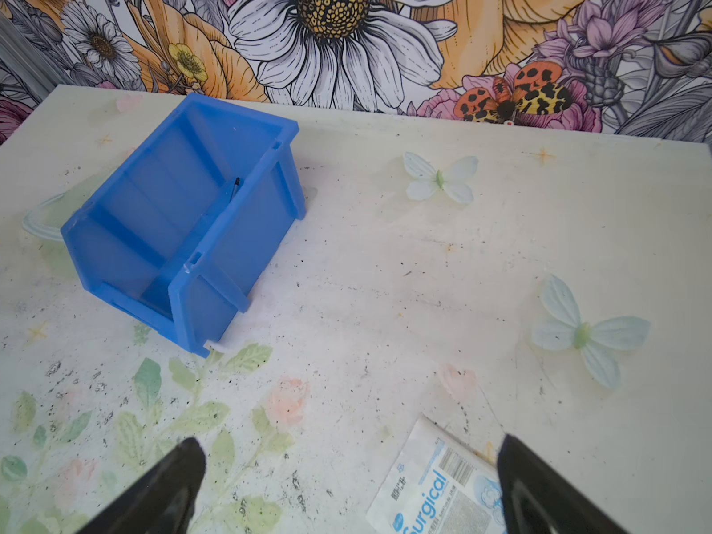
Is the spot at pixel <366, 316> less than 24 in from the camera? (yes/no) Yes
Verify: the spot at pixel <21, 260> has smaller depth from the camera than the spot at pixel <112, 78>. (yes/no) Yes
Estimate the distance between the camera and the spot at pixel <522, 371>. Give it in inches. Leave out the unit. 12
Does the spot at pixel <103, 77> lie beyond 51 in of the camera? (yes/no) No
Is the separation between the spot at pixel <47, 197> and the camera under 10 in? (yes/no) No
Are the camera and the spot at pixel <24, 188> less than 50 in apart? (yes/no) Yes
